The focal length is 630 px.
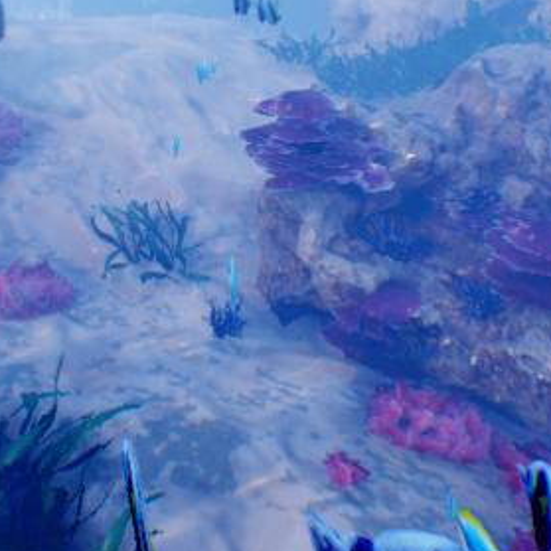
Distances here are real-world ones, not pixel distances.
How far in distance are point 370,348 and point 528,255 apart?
207cm

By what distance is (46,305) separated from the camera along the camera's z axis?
8469 millimetres

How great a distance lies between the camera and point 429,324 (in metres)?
7.96

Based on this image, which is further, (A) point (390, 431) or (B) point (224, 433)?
(A) point (390, 431)

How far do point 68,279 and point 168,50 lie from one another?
6257 millimetres

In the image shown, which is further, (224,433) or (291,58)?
(291,58)

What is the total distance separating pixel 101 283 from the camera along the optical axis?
30.5 feet

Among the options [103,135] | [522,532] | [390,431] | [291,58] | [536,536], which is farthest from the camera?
[291,58]

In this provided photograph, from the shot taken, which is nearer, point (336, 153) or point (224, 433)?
point (224, 433)

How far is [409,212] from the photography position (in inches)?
370

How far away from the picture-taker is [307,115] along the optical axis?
8.14 meters

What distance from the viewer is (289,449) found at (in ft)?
20.8

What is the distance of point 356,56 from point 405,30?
45.8 inches

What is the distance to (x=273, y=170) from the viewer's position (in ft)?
28.3

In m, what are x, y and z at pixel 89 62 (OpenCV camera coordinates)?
(-3.77, -4.32, 11.91)

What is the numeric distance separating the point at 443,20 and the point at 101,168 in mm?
8343

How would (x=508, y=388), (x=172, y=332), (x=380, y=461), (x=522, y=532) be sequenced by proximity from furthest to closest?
1. (x=172, y=332)
2. (x=508, y=388)
3. (x=380, y=461)
4. (x=522, y=532)

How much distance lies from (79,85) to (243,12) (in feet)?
16.1

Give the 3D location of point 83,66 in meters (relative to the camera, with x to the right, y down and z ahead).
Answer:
(-3.86, -4.21, 11.81)

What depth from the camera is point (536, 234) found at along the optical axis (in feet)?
24.5

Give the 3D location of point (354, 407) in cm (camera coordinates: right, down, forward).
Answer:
(77, 133, 742)

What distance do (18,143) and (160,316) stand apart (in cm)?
426

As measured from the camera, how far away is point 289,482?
5.85 metres
